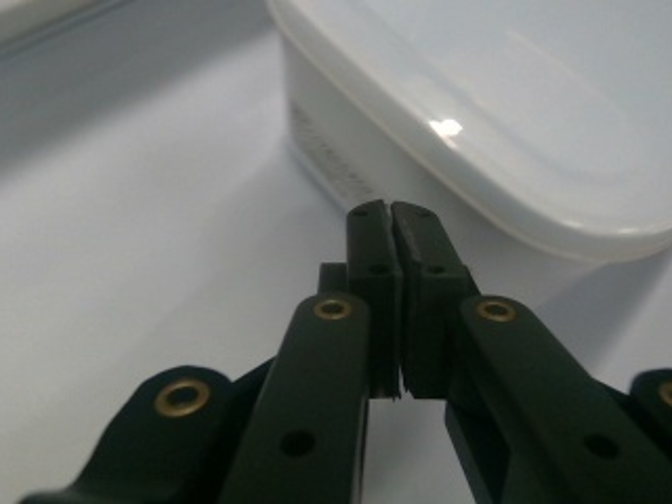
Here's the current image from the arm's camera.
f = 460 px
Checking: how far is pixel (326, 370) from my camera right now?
approx. 0.06 m
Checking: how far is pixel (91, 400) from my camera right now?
approx. 0.12 m
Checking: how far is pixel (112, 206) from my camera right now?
approx. 0.14 m
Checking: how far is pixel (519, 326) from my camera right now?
approx. 0.07 m
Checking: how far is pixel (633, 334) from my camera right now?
approx. 0.14 m
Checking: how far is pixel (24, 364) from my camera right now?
approx. 0.12 m
